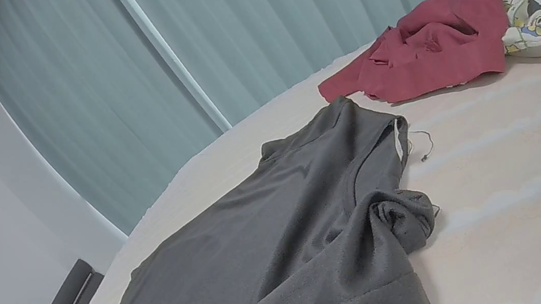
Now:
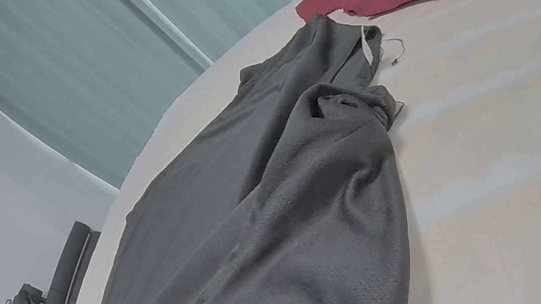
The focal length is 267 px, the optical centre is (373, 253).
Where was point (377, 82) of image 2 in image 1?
[408, 180]
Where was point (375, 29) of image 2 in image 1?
[401, 120]
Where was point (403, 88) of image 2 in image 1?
[436, 190]
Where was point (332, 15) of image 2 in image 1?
[354, 98]
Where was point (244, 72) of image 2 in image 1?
[266, 147]
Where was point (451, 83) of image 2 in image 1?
[487, 188]
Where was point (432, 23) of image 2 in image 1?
[459, 117]
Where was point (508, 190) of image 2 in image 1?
out of view
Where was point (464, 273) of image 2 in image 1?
out of view
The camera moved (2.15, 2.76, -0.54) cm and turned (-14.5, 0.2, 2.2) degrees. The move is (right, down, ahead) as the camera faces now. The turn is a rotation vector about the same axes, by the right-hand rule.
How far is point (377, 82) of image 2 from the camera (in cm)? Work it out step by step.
Same point in image 1: (408, 180)
Lens distortion: too large to triangulate
Estimated depth ≈ 20.3 cm
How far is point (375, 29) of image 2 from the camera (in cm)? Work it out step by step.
Same point in image 1: (401, 120)
Lens distortion: too large to triangulate
Estimated depth ≈ 23.5 cm
